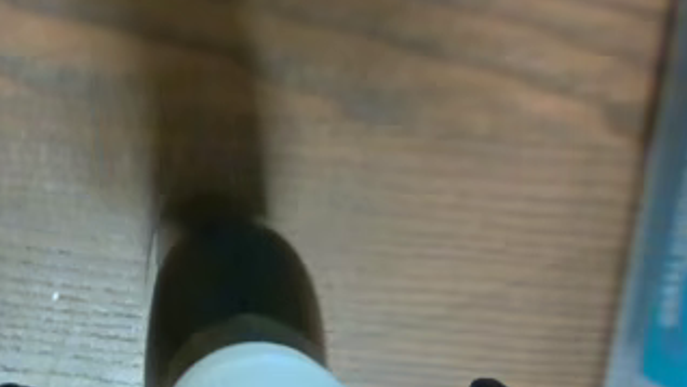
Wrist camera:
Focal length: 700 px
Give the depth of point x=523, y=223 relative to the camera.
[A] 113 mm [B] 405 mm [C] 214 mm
[C]
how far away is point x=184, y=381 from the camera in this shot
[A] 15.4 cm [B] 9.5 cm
[B]
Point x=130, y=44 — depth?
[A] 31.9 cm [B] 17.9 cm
[B]
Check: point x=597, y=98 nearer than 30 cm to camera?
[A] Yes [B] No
[A]
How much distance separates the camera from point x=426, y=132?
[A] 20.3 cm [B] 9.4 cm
[A]
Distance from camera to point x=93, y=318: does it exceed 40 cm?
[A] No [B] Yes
[A]
